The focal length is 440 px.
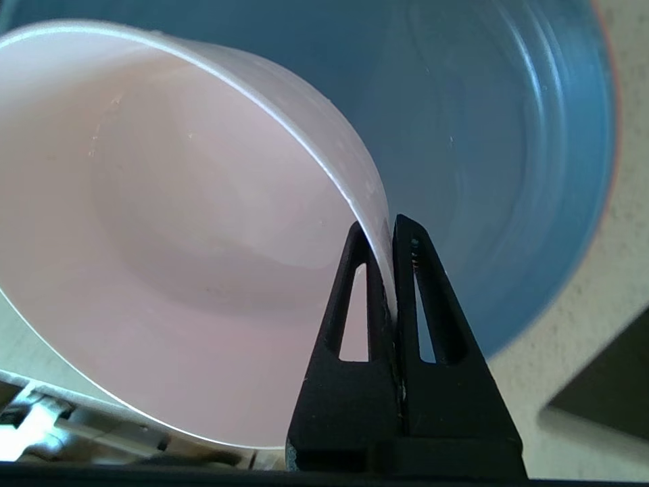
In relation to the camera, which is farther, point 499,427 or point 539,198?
point 539,198

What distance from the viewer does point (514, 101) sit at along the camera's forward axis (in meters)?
0.159

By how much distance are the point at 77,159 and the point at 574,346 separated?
242 millimetres

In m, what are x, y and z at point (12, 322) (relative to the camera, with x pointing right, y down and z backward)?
(-0.161, 0.041, -0.231)

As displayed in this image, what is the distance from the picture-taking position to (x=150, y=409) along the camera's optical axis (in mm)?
154

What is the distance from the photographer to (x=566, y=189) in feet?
0.560

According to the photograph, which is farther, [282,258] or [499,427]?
[282,258]

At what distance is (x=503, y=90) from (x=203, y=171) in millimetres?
115

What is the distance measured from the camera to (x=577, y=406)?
9.73 inches

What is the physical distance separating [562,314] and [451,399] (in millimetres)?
169

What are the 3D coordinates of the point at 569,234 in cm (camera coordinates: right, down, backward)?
(10.0, -0.4, -17.5)

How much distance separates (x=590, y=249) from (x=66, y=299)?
216 mm

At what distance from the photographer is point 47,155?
5.70 inches

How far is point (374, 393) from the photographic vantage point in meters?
0.079

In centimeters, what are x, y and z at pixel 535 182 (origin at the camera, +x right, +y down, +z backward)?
(8.2, -2.4, -16.8)

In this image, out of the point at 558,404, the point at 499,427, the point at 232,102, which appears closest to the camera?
the point at 499,427

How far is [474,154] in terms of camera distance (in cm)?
17.1

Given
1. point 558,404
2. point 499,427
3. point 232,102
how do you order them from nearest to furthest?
point 499,427, point 232,102, point 558,404

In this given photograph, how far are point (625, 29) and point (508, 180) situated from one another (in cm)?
6.5

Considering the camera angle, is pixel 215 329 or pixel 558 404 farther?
pixel 558 404

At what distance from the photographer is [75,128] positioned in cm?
14.8

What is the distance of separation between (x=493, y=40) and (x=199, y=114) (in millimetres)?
106

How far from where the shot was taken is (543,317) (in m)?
0.216
